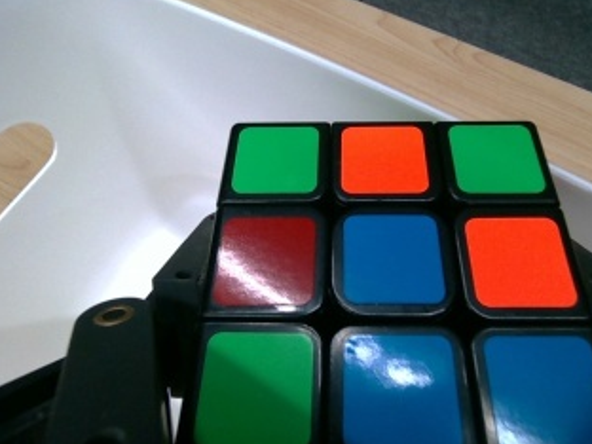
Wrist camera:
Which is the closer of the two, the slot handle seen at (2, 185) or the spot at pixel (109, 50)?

The spot at pixel (109, 50).

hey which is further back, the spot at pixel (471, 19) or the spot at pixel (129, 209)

The spot at pixel (471, 19).

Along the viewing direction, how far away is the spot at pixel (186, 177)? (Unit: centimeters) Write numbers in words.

Twenty-five centimetres.

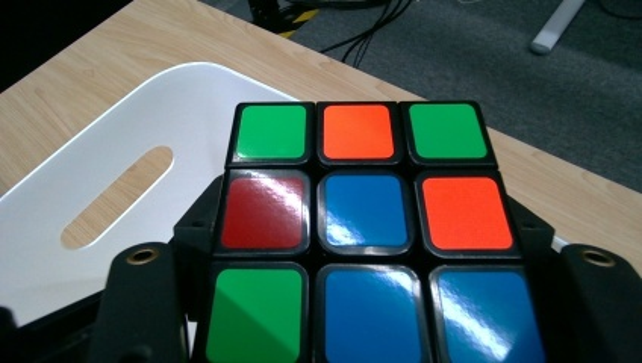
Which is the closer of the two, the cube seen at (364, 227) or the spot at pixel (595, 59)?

The cube seen at (364, 227).

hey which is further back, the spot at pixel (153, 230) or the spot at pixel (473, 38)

The spot at pixel (473, 38).

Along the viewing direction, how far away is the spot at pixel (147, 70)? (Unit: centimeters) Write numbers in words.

Forty-two centimetres.

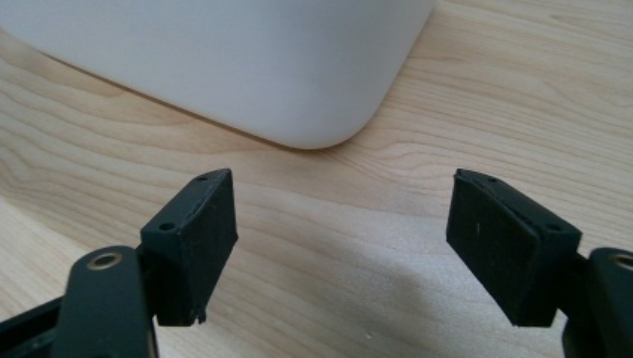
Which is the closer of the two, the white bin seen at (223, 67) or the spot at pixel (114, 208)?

The white bin seen at (223, 67).

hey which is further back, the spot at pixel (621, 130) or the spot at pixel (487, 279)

The spot at pixel (621, 130).

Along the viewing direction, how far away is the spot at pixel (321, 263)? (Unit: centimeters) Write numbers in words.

Thirteen centimetres.

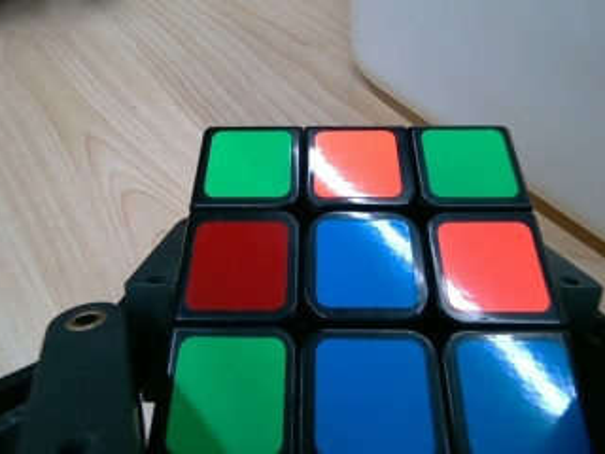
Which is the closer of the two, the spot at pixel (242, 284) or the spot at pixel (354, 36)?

The spot at pixel (242, 284).

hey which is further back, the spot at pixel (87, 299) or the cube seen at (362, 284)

The spot at pixel (87, 299).

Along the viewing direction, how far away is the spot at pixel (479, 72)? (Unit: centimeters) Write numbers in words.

Fifteen centimetres.

